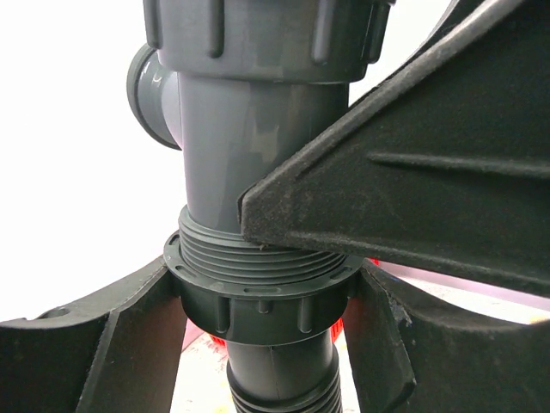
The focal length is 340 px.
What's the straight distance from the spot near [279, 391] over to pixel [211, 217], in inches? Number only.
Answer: 2.8
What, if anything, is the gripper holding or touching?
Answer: A grey plastic pipe fitting
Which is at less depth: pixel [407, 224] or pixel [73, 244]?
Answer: pixel [407, 224]
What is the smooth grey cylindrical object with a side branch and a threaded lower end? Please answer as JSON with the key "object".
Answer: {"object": "pipe fitting"}
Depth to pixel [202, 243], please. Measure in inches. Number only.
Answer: 3.8
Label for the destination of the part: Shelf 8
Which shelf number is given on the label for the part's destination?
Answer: The label gives shelf number 8.
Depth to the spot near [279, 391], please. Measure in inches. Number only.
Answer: 4.7
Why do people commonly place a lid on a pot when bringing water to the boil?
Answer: A lid keeps heat in, so the water boils sooner.
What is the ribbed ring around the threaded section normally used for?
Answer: Tightening a pipe joint
